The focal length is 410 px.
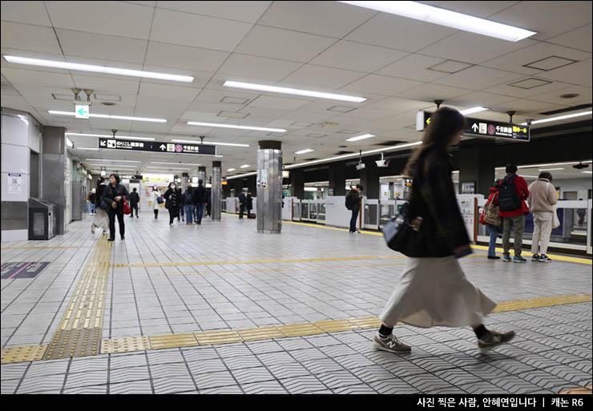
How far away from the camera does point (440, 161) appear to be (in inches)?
107

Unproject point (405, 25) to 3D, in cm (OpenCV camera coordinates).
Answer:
(142, -234, 527)

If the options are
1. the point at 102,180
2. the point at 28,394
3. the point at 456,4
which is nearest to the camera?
the point at 28,394

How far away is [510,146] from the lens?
16250 millimetres

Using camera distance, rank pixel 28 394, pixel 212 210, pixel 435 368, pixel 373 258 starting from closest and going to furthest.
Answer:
1. pixel 28 394
2. pixel 435 368
3. pixel 373 258
4. pixel 212 210

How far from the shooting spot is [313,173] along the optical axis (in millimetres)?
29766

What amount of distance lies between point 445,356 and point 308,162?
850 inches

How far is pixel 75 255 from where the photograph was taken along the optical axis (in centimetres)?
776

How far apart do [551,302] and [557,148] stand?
13.0 metres

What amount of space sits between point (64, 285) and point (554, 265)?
25.9ft

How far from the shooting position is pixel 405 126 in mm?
12445

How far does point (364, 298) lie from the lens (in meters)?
4.72

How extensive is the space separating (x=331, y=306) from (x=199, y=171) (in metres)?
23.4

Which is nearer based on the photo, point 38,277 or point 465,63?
point 38,277

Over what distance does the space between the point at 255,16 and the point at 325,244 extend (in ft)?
21.7

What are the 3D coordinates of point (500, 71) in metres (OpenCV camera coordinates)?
(3.56, -2.33, 7.07)

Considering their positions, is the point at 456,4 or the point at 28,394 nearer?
the point at 28,394

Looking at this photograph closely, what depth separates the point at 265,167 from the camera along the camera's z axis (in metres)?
14.8

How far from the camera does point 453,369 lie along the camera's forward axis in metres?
2.71

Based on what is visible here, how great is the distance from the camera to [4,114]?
10102 millimetres

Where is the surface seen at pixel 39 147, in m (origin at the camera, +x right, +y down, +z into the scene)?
(-7.80, -1.78, 12.31)

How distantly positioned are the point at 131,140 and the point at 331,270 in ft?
30.2

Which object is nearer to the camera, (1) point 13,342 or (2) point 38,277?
(1) point 13,342
